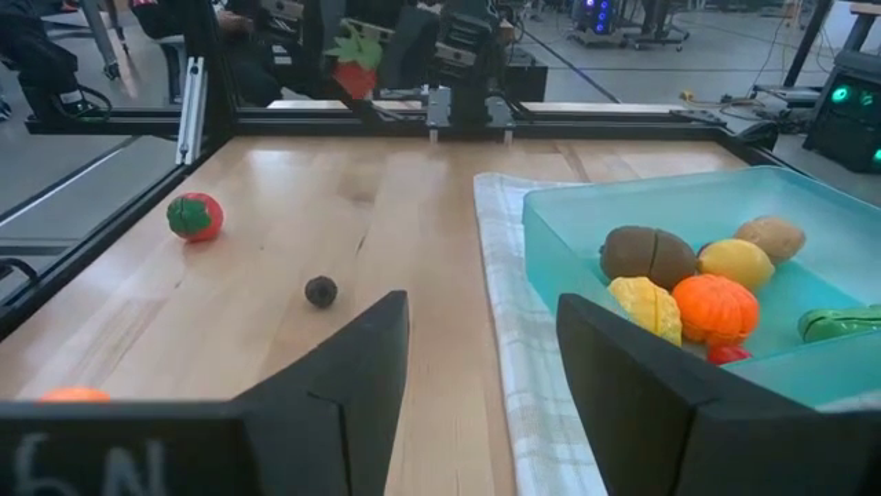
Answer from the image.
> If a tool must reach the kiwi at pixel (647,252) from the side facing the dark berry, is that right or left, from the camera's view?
left
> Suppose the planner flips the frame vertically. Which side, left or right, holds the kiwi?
right
